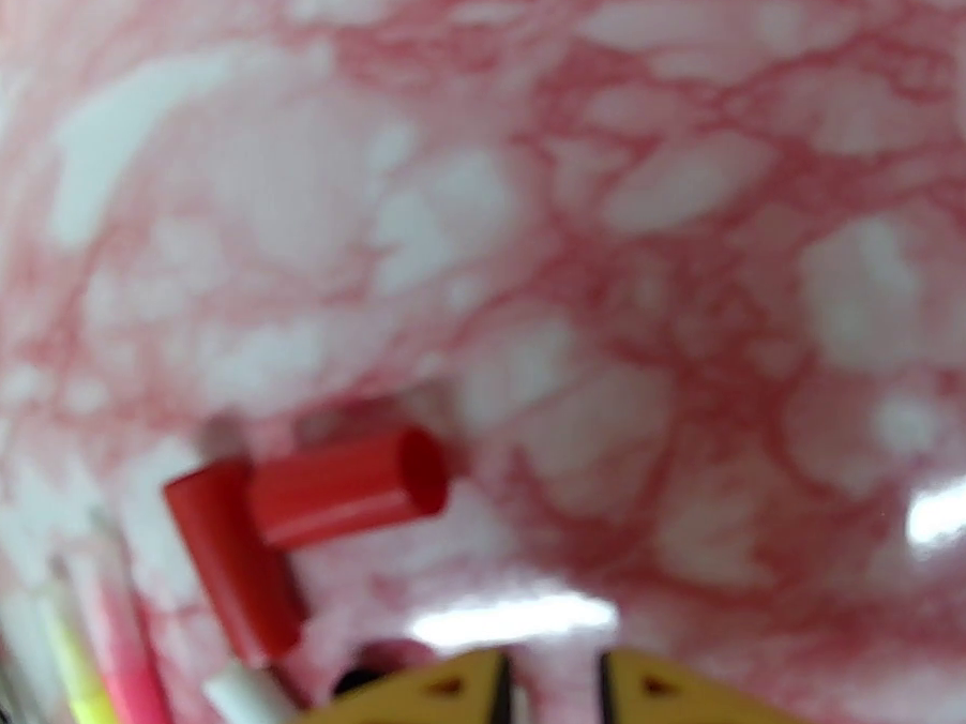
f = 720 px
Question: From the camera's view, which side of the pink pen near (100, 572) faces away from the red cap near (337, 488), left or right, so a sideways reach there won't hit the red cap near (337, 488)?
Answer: left

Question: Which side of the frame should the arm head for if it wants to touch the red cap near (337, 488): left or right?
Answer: left

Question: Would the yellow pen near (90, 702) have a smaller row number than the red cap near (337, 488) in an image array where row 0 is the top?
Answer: no

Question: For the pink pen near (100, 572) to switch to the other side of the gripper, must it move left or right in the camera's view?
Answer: right

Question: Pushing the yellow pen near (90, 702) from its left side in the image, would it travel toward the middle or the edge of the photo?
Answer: the middle

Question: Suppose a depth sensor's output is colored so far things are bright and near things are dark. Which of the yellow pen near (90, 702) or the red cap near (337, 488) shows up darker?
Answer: the red cap

